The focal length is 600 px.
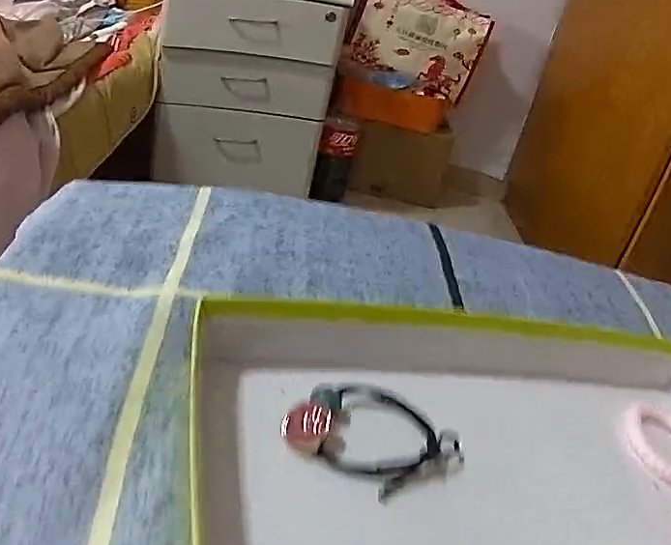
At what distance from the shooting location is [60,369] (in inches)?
9.07

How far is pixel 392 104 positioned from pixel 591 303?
1267 millimetres

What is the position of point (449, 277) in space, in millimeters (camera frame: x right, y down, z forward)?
(69, 2, 359)

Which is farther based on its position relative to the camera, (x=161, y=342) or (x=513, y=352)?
(x=513, y=352)

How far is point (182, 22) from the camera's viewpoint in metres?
1.183

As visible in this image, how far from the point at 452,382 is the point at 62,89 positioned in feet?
2.927

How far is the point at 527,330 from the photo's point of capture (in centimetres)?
28.0

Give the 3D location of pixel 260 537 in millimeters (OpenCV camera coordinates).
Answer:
(-26, 88, 183)

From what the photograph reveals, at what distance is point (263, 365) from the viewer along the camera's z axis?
0.257 m

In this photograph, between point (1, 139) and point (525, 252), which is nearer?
point (525, 252)

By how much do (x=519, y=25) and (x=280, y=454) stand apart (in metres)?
1.743

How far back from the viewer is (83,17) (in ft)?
4.146

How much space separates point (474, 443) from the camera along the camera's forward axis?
0.242m

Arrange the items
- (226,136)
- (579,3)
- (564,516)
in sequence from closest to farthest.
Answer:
(564,516)
(226,136)
(579,3)

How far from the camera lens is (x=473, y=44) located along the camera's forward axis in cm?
152.3

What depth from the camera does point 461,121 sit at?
1.798m

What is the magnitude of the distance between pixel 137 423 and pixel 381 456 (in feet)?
0.318

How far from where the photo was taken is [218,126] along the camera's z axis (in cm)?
133.0

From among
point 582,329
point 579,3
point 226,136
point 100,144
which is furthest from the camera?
point 579,3

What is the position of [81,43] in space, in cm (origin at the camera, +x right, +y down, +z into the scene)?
(-52.9, -52.6, 114.1)

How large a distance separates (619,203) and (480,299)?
3.130 ft

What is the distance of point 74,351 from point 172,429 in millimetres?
64

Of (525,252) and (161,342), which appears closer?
(161,342)
